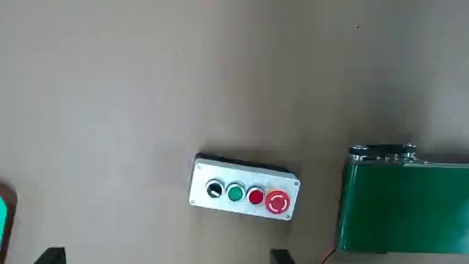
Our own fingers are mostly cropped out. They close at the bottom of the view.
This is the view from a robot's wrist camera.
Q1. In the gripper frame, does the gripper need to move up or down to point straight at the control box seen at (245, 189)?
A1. Down.

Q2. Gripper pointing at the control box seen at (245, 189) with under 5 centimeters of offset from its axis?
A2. No.

